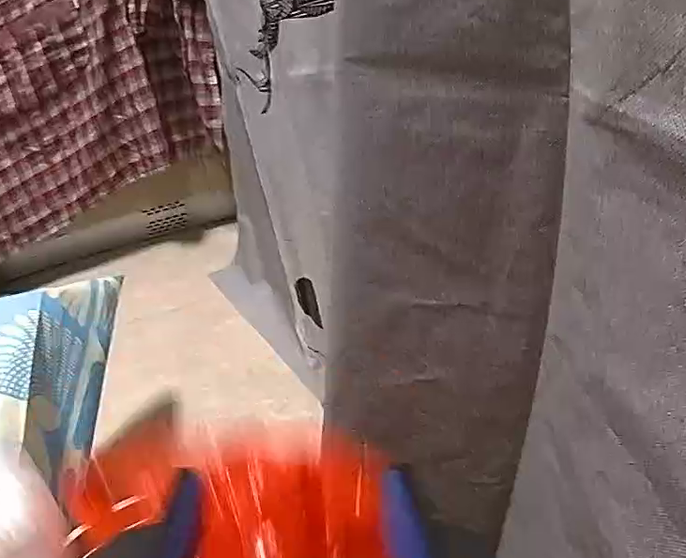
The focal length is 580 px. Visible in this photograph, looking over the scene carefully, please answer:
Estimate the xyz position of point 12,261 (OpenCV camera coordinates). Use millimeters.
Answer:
(-771, -58, 1199)

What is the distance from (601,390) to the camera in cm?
20.0

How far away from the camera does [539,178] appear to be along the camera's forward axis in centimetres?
22.3

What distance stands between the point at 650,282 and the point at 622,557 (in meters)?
0.106

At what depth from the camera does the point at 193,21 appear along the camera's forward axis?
1.056 meters

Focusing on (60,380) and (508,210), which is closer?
(508,210)

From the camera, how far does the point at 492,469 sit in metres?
0.301

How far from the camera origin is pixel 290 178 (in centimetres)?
51.7

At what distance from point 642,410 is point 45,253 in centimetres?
132.2

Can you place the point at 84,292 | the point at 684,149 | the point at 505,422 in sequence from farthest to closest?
1. the point at 84,292
2. the point at 505,422
3. the point at 684,149

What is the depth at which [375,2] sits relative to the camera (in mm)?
234

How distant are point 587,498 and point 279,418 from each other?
0.602 metres

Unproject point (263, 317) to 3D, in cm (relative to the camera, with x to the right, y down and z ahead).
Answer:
(-13.7, 6.5, 98.8)

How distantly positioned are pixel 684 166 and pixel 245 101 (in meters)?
0.468

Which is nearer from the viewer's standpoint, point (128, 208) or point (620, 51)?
point (620, 51)

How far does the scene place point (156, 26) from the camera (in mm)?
1046

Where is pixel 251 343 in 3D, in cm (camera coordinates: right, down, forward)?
(-14.9, 10.5, 93.5)

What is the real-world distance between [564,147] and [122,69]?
3.548 ft

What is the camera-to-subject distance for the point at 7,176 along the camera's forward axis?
106.2cm

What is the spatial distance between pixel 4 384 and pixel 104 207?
94.1 cm

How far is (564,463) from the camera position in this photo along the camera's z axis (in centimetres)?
23.3

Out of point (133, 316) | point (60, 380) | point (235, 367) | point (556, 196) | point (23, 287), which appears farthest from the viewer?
point (23, 287)

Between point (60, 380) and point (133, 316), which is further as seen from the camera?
point (133, 316)
